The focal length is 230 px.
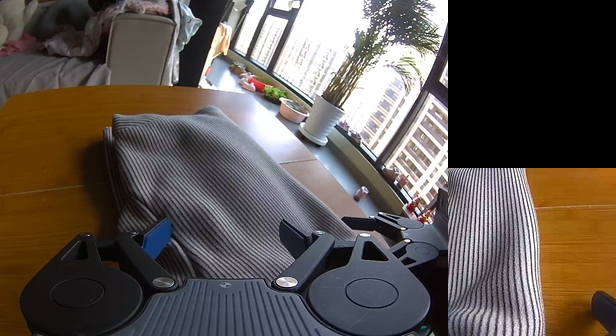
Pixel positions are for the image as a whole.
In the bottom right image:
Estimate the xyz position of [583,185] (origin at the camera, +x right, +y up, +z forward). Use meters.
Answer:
(0.070, 0.087, 0.290)

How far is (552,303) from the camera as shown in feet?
0.55

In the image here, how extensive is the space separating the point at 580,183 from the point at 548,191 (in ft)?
0.15

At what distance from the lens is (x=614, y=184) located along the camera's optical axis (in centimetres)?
28.2

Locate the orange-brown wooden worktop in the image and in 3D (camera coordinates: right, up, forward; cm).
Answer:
(599, 227), at (6.8, 2.4, 22.2)

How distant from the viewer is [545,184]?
0.31 metres

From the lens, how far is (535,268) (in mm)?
154

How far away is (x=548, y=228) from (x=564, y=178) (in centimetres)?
11.7

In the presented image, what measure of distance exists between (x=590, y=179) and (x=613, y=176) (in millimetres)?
34

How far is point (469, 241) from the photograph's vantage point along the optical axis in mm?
174

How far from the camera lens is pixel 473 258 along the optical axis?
0.536 ft

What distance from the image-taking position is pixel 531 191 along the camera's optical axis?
297 mm

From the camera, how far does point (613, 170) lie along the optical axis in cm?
31.0

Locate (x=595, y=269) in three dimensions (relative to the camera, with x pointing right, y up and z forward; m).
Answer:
(0.053, -0.015, 0.184)
